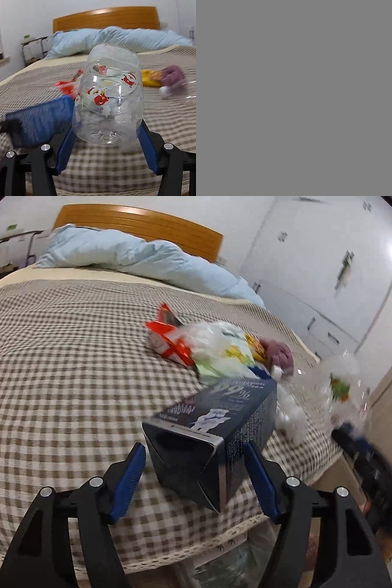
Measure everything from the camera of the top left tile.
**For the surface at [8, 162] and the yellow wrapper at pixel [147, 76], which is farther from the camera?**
The yellow wrapper at pixel [147, 76]

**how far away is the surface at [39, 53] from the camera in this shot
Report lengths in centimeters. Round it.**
185 centimeters

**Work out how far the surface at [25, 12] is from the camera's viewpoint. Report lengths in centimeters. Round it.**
165 centimeters

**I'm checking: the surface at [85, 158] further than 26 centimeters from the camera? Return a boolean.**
False

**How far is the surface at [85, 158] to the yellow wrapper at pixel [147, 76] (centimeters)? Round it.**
31 centimeters

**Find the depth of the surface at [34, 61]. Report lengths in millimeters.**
1860 millimeters

